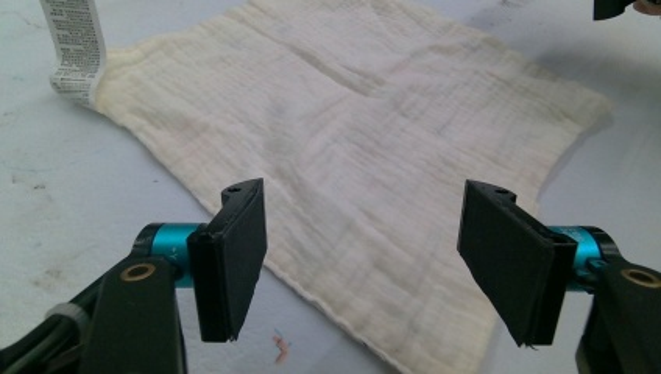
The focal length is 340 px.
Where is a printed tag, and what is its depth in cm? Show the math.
Position in the image: (75, 49)
Opposite edges: (56, 55), (105, 49)
Size in the image = √((105 - 56)² + (55 - 49)²) = 49 px
Actual size ≈ 3.1 cm
Depth = focal length · actual size / size in the image = 340 · 3.1 / 49 = 21.5 cm
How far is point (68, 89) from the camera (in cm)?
20.6
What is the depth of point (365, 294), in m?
0.16
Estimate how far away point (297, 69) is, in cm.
25.9
